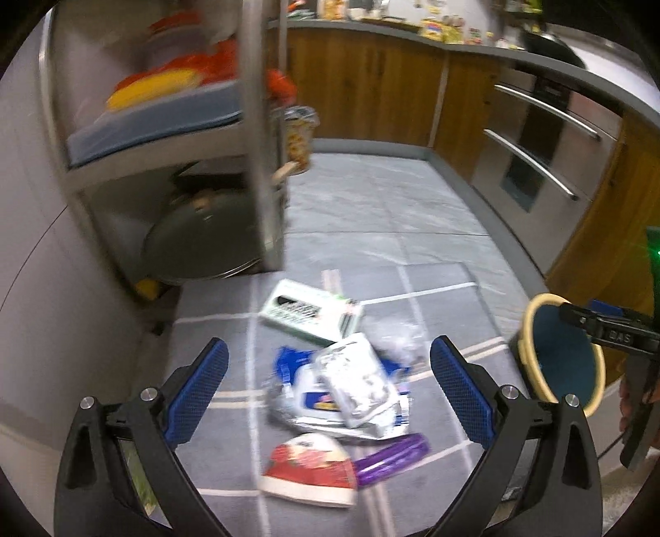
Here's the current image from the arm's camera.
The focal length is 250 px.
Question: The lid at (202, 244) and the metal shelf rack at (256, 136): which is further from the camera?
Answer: the lid

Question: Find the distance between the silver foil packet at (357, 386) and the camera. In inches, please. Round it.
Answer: around 10 inches

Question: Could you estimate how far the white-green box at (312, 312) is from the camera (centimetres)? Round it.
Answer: around 34 centimetres

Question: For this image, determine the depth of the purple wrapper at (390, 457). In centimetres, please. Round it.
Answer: around 21 centimetres

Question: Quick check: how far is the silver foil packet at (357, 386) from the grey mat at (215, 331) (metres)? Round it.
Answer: around 0.21 metres

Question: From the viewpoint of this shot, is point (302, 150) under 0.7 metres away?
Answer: no

